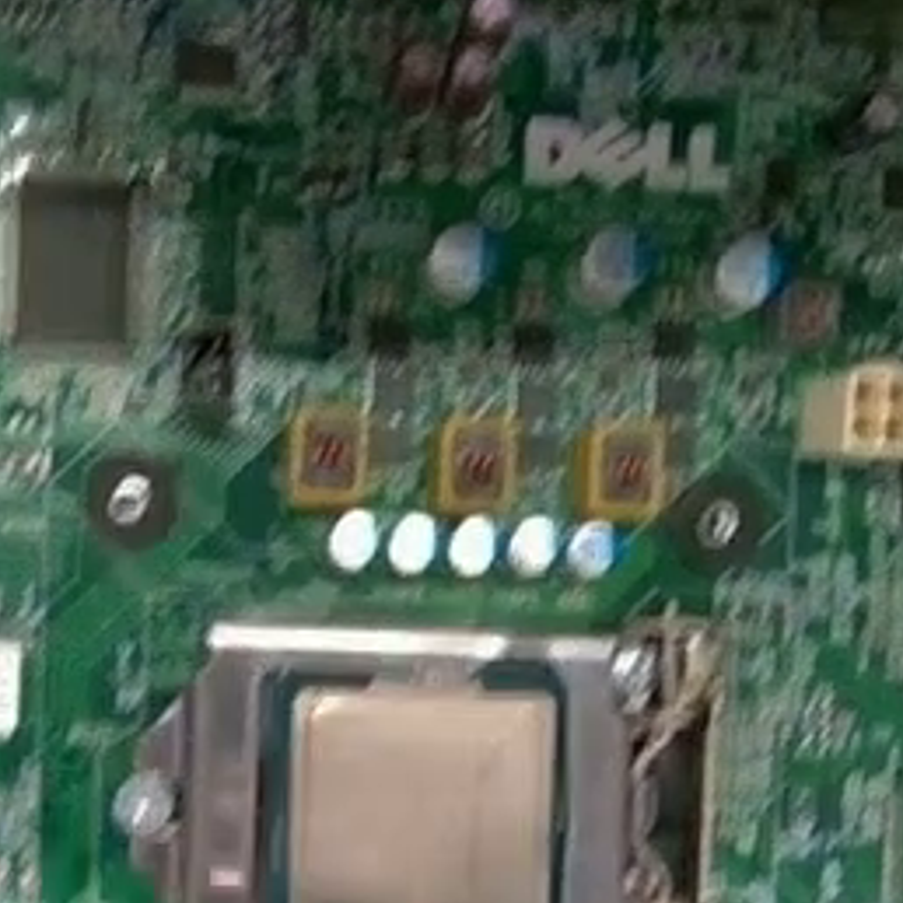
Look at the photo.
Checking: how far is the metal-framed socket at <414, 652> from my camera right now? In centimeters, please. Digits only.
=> 17.3
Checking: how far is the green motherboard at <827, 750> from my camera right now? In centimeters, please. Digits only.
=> 18.1
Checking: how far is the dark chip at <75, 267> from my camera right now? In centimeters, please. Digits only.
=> 17.4
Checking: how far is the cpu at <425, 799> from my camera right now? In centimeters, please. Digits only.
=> 17.2
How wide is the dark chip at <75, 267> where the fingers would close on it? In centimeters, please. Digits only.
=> 1.5
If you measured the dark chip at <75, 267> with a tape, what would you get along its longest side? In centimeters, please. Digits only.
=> 2.3
